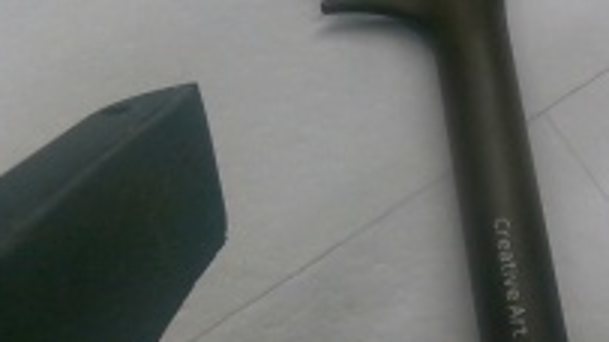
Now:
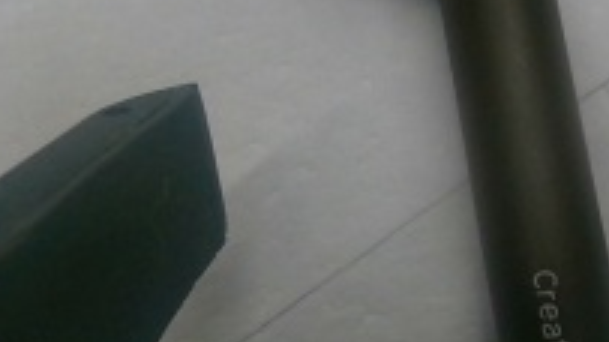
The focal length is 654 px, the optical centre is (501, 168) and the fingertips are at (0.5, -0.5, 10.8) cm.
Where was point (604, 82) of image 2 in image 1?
[545, 109]
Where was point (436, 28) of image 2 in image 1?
[431, 69]
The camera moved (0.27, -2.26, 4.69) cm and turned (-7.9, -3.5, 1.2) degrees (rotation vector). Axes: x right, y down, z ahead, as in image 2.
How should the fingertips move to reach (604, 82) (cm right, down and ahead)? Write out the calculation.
Match in image 1: (545, 109)
Lens distortion: small
Without the rotation = (545, 109) rotated by (7.9, 3.5, -1.2) degrees = (585, 14)
Shift in y = 14 − 82 = -68 px
Pixels from centre = 14 − 168 = -154 px
Depth = (focal length × move down − pixels from centre × move ahead) / shift = (654 × (-2.26) − (-154) × 4.69) / (-68) = (-1478.04 − (-722.26)) / (-68) = -755.78 / (-68) = 11.1 cm
Right of the camera = (x − centre x) × depth / focal length = (604 − 501) × 11.1 / 654 = 1.7 cm
Down from the camera = (y − centre y) × depth / focal length = (82 − 168) × 11.1 / 654 = -1.5 cm
From the fingertips = (right, down, depth) − fingertips = (1.7, -1.5, 11.1) − (0.5, -0.5, 10.8) = (1.2, -1.0, 0.3) cm
Is that point where the fingertips would close? maybe
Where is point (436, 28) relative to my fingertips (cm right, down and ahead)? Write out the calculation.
Match in image 1: (431, 69)
Lens distortion: small
Without the rotation = (431, 69) rotated by (7.9, 3.5, -1.2) degrees = (467, -24)
Shift in y = -24 − 28 = -52 px
Pixels from centre = -24 − 168 = -192 px
Depth = (focal length × move down − pixels from centre × move ahead) / shift = (654 × (-2.26) − (-192) × 4.69) / (-52) = (-1478.04 − (-900.48)) / (-52) = -577.56 / (-52) = 11.1 cm
Right of the camera = (x − centre x) × depth / focal length = (436 − 501) × 11.1 / 654 = -1.1 cm
Down from the camera = (y − centre y) × depth / focal length = (28 − 168) × 11.1 / 654 = -2.4 cm
From the fingertips = (right, down, depth) − fingertips = (-1.1, -2.4, 11.1) − (0.5, -0.5, 10.8) = (-1.6, -1.9, 0.3) cm
Is that point where the fingertips would close? maybe
